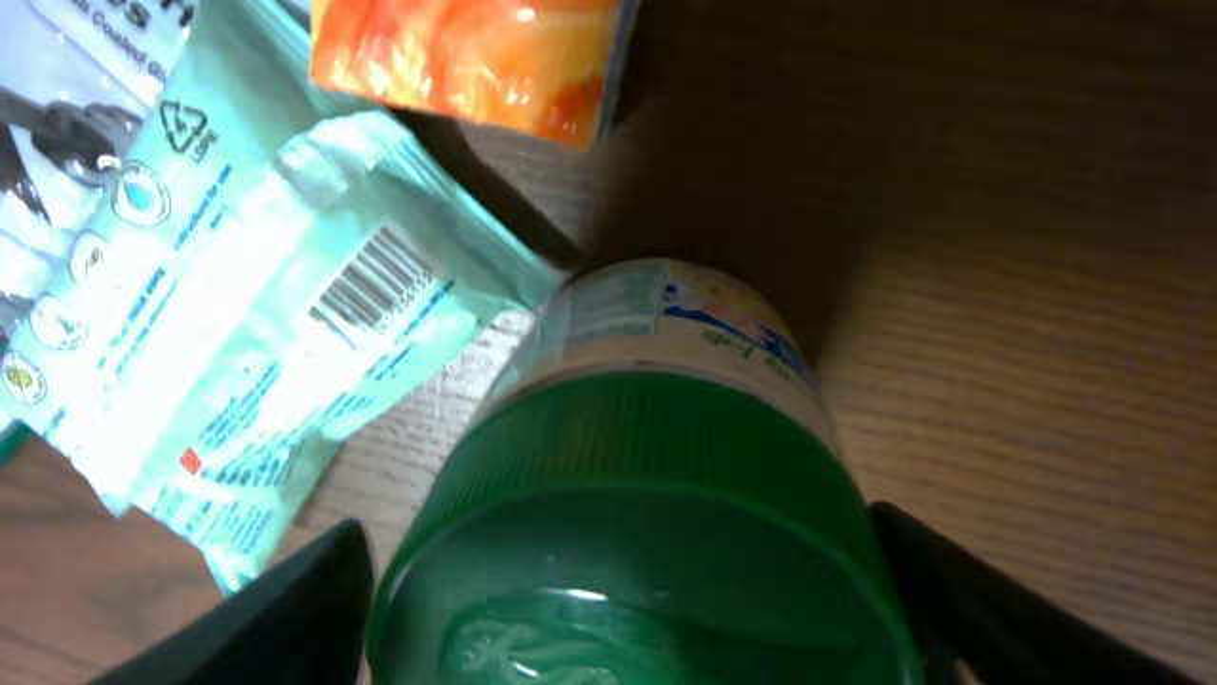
Operator: Set the gripper width for the barcode at (383, 282): how wide is it (mm)? A rough figure will do. Number only.
Robot: 13
Operator: How long is it, the barcode at (383, 282) (mm)? A rough figure will do. Number only.
Robot: 23
Operator: Identify whichever of the orange packet at (508, 63) and the barcode at (383, 282) lies farther from the camera.
Robot: barcode
